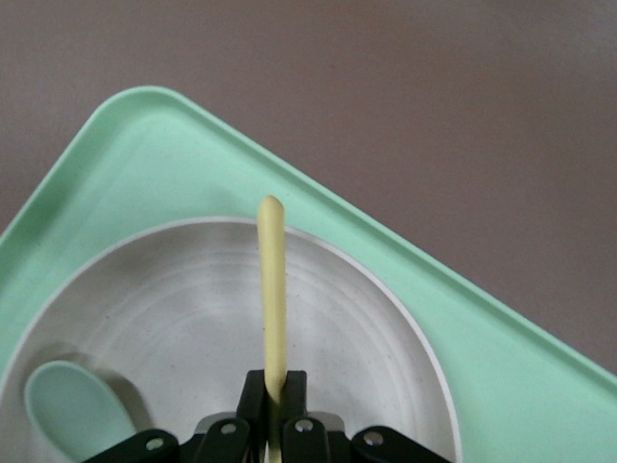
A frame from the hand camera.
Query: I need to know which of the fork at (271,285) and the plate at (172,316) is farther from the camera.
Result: The plate
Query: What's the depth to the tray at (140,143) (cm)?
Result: Approx. 22.5 centimeters
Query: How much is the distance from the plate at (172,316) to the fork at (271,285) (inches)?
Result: Approx. 3.7 inches
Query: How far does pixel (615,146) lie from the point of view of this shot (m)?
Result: Approx. 0.207 meters
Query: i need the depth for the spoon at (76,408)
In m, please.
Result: Approx. 0.187 meters
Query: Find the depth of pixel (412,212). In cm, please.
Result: Approx. 20.9 centimeters
